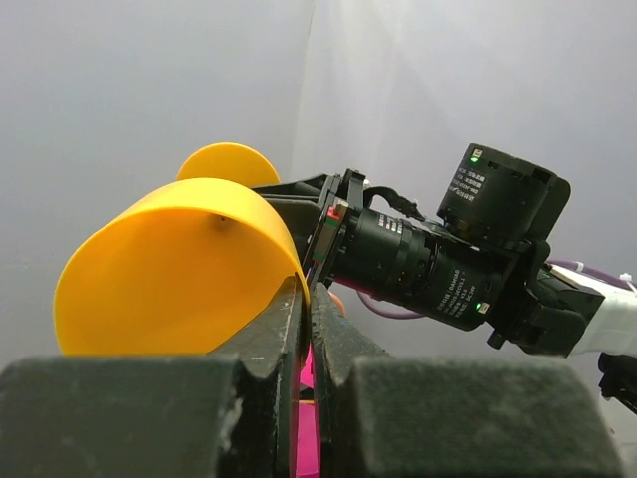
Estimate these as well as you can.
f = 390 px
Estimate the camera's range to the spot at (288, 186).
265 mm.
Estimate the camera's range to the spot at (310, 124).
946 mm.
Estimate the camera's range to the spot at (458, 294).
241 mm.
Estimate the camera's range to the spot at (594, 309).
276 mm.
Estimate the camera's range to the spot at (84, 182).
649 mm.
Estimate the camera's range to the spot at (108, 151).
663 mm.
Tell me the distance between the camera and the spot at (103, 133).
645 mm.
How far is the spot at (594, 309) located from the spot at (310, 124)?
776 mm.
